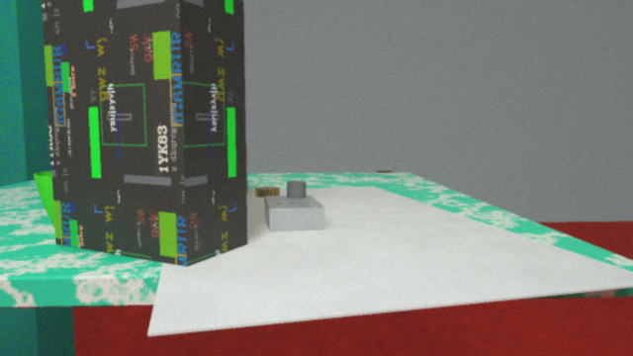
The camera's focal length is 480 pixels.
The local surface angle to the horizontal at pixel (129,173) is 90 degrees.
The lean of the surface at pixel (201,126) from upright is 0 degrees.
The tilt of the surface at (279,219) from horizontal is 90 degrees.
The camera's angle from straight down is 84 degrees.
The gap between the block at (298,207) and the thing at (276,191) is 176 mm.
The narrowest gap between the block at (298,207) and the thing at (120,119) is 66 mm.
